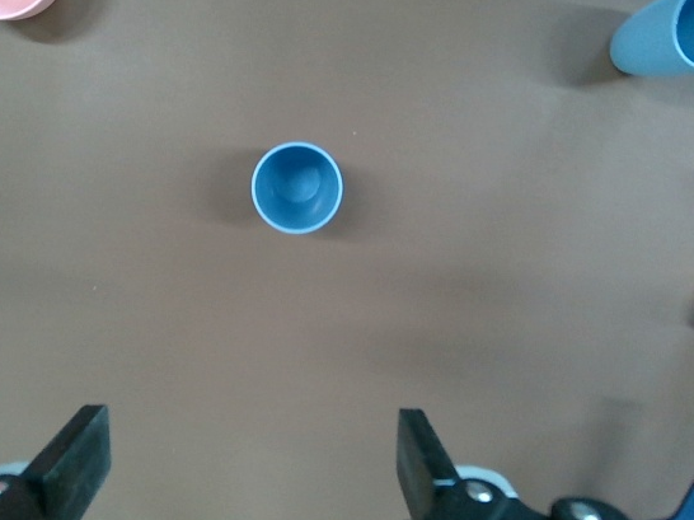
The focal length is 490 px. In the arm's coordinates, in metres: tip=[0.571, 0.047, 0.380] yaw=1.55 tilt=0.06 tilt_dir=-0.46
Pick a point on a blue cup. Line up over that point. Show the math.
Blue cup: pixel (296, 184)
Spot straight below the gripper: (285, 236)
Error right in the picture ≈ 0.013 m
Error up in the picture ≈ 0.056 m
Picture right, in the arm's axes = (cos(yaw), sin(yaw)) = (cos(1.55), sin(1.55)) = (0.021, 1.000)
Picture up, in the arm's axes = (-sin(yaw), cos(yaw)) = (-1.000, 0.021)
Move = error right * picture right + error up * picture up = 0.013 * (0.021, 1.000) + 0.056 * (-1.000, 0.021) = (-0.056, 0.014) m
New position = tip + move = (0.571, 0.047) + (-0.056, 0.014) = (0.515, 0.061) m
Length of the move = sqrt((-0.056)^2 + 0.014^2) = 0.058 m
Lined up to begin with (within 0.02 m)? 0.058 >= 0.02, so no
